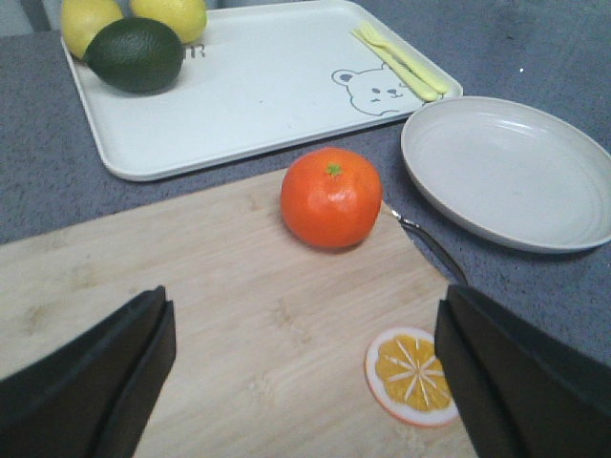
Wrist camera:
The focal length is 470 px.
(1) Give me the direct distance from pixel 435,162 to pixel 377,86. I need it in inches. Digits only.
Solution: 5.1
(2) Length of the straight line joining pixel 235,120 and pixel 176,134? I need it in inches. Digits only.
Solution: 2.3
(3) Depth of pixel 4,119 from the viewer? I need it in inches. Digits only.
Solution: 16.0
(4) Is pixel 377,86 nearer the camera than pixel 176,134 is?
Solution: no
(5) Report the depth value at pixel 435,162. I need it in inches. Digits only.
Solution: 17.4
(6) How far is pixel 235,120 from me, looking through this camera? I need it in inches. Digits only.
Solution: 17.5
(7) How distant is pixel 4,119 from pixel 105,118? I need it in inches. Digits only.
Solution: 3.2
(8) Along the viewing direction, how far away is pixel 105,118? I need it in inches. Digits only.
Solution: 16.5
